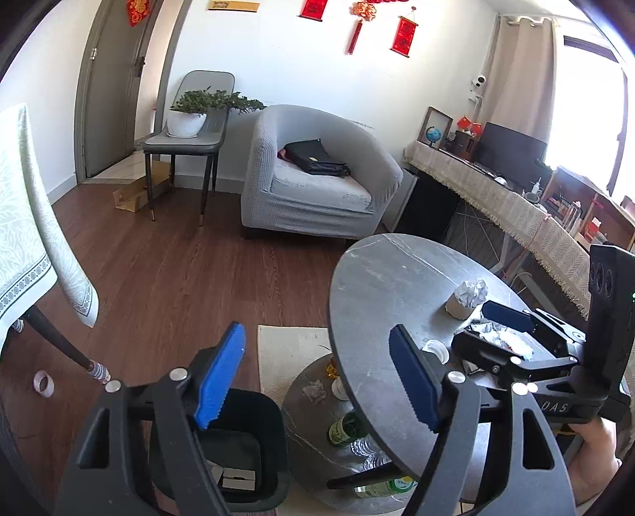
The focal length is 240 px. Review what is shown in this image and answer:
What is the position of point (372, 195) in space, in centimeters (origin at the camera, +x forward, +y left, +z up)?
(113.0, -27.7, 32.5)

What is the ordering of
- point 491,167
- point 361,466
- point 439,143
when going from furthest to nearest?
point 439,143 > point 491,167 > point 361,466

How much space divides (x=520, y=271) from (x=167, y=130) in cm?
207.2

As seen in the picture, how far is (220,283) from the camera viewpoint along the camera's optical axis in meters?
0.916

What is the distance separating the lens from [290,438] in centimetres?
43.5

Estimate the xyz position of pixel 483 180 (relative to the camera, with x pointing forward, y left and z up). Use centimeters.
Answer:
(97.6, -85.2, 41.8)

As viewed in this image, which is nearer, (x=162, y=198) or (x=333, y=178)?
(x=333, y=178)

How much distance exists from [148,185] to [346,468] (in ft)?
4.650

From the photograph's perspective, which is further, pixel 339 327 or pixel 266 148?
pixel 266 148

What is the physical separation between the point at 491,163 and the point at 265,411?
188.5 centimetres

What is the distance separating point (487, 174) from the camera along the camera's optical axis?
1.026 m

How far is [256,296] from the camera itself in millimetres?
916

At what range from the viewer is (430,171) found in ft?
4.539

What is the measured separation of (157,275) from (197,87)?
1.080 metres

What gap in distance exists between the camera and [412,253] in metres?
0.403

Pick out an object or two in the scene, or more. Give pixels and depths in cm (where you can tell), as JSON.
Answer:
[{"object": "black trash bin", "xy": [254, 448], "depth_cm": 47.5}, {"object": "green bottle", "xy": [345, 430], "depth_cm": 38.4}, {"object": "tape ring", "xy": [43, 383]}]

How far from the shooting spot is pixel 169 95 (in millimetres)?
1059

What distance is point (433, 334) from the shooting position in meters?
0.253
